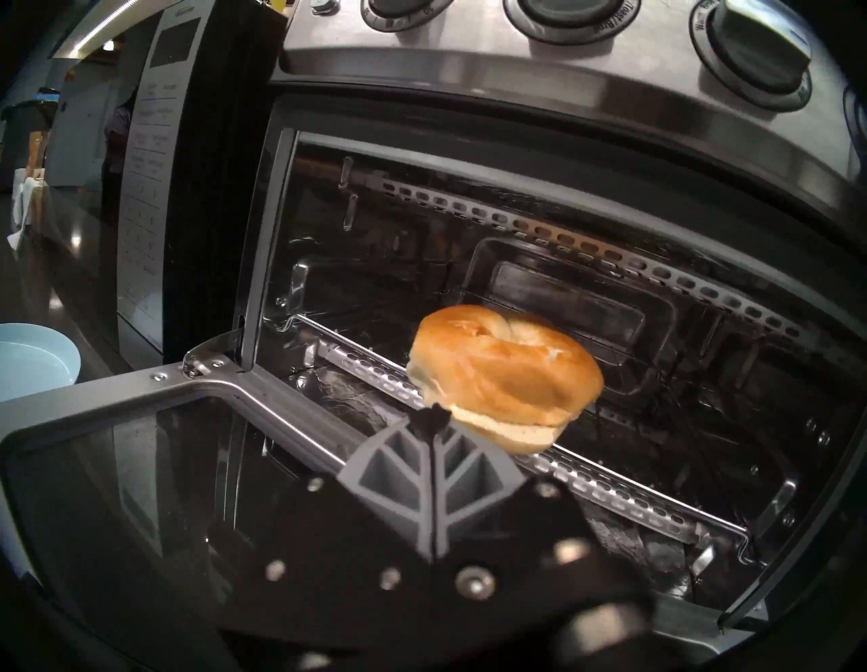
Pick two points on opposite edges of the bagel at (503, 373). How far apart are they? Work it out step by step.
True span ≈ 8.0 cm
Edges: (419, 325), (578, 416)
Span in pixels = √((578 − 419)² + (416 − 325)²) = 183 px
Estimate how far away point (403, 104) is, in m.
0.138
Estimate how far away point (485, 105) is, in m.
0.119
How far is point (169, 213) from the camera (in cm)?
18.3
